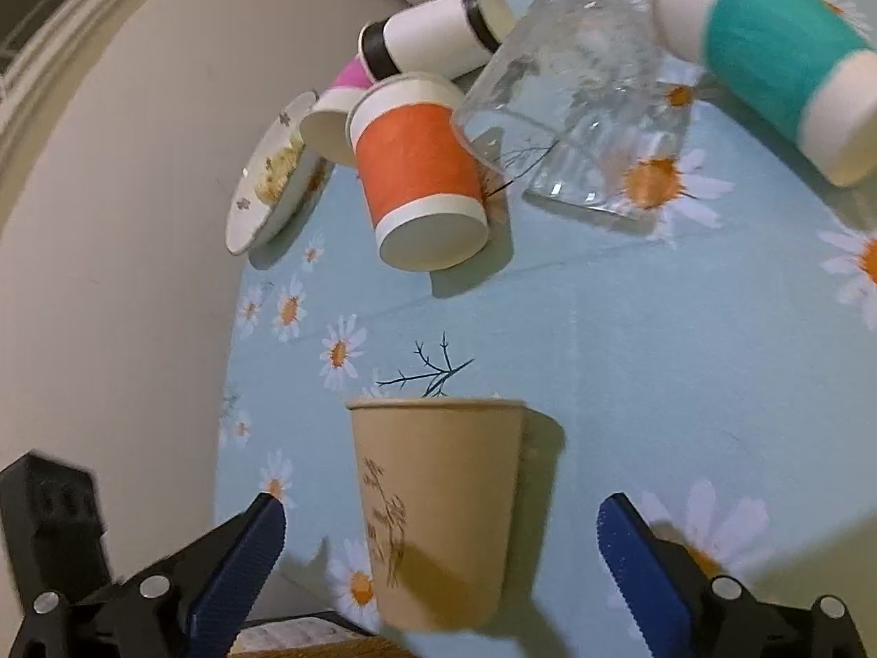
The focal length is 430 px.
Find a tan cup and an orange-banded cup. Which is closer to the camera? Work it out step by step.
Tan cup: at (436, 463), depth ≈ 13.9 cm
Orange-banded cup: at (420, 182), depth ≈ 17.8 cm
Depths: 13.9 < 17.8
Answer: tan cup
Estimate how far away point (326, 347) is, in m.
0.306
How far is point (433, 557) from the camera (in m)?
0.144
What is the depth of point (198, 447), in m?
0.671
